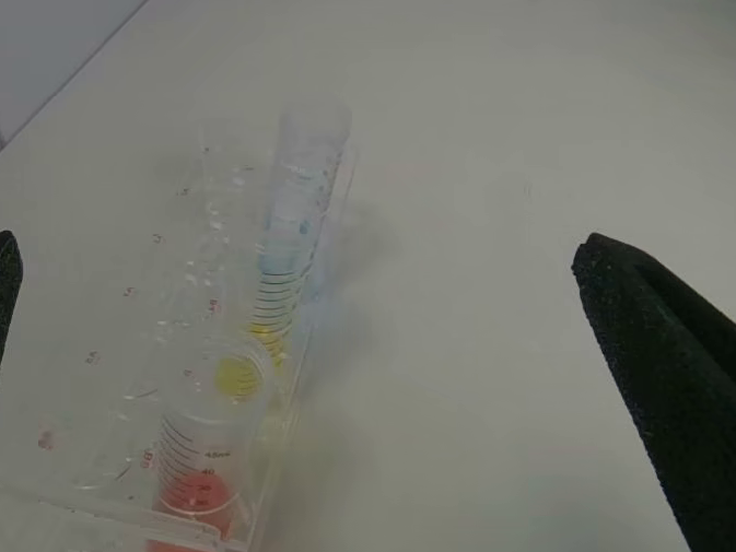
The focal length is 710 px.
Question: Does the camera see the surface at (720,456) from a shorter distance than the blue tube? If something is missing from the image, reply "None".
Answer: yes

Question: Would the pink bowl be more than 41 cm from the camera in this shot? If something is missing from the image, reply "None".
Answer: None

